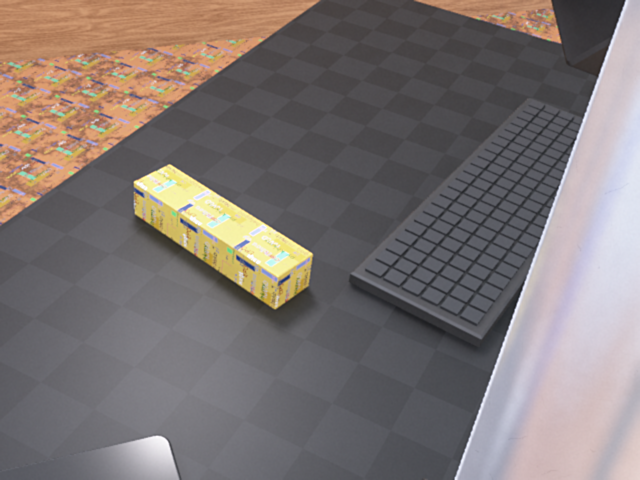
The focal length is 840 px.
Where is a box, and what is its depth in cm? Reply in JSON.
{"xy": [223, 235], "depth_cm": 73.2}
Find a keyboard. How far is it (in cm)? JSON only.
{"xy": [477, 227], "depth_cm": 82.1}
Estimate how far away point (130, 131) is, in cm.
264.7
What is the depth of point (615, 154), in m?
0.252
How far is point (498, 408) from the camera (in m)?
0.312
